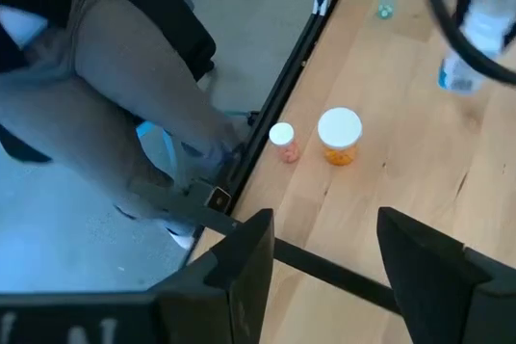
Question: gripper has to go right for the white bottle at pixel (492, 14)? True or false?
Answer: true

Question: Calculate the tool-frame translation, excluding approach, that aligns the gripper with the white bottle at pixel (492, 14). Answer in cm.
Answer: 13.8 cm right and 8.4 cm up.

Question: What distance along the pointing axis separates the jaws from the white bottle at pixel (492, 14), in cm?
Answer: 17.2 cm forward.

